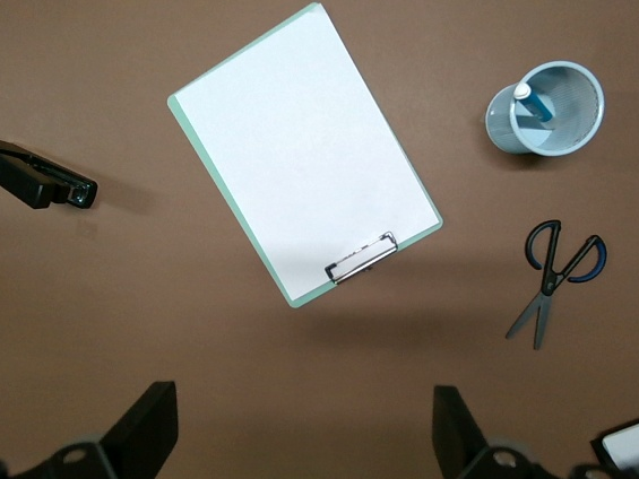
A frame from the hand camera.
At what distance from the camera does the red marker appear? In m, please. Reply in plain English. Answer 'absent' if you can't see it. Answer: absent
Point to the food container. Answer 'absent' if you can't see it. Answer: absent
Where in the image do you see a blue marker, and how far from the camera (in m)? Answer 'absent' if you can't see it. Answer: (535, 102), 0.419 metres
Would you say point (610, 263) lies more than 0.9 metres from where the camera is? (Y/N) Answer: N
